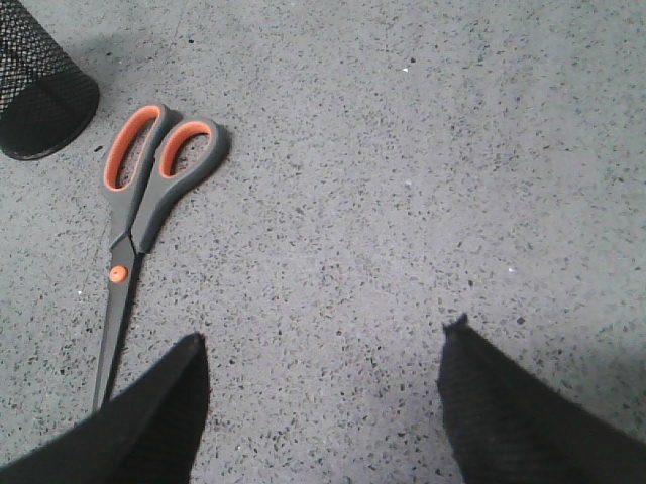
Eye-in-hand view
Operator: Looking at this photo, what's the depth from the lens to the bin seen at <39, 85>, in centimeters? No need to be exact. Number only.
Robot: 32
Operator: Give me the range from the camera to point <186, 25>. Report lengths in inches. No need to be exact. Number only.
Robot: 15
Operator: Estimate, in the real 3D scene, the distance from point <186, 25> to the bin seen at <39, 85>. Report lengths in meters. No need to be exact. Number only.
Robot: 0.12
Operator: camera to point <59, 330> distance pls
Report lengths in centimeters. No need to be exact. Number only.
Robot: 28
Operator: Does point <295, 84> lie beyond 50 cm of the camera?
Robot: no
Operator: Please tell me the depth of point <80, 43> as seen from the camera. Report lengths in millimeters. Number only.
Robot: 405
